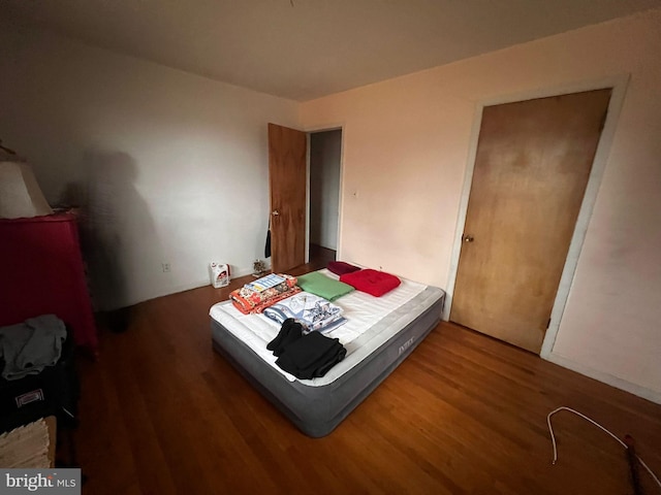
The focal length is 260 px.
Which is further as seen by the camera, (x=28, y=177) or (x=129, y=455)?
(x=28, y=177)

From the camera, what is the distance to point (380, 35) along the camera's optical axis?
1.84 meters

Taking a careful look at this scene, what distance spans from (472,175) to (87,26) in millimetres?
3164

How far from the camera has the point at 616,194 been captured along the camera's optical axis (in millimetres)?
1664

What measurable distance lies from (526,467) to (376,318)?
3.48ft

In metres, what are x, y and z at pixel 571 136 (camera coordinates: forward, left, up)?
(1.77, -1.67, 0.77)

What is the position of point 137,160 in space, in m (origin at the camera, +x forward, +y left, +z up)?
(2.50, 1.88, 0.85)

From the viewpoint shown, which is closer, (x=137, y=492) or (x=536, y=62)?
(x=137, y=492)

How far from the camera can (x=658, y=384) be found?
5.47 ft

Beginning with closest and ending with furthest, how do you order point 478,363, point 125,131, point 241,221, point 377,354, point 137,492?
point 137,492, point 377,354, point 478,363, point 125,131, point 241,221

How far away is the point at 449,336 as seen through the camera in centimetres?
235

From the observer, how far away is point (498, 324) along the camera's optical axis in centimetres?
228

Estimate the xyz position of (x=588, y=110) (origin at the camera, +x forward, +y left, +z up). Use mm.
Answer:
(1705, -1714, 910)

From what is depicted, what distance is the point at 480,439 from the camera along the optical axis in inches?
55.4

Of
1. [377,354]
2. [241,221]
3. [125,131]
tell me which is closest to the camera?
[377,354]

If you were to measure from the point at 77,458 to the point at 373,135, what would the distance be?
3289mm

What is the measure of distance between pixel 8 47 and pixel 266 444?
10.5 ft

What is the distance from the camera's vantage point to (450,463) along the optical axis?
1.28 metres

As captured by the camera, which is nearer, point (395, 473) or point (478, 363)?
point (395, 473)

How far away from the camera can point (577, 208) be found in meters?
1.81

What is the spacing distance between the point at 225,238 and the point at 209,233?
0.73ft

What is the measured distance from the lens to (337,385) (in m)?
1.36

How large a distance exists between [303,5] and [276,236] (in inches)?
94.1
